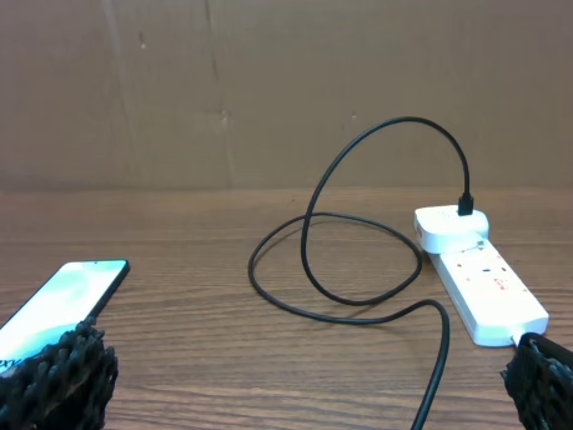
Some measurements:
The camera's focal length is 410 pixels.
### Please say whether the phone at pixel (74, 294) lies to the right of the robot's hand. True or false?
False.

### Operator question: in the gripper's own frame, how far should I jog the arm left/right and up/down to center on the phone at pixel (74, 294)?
9.7in to the left and 7.0in down.

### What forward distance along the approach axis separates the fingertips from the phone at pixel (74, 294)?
10.0in.

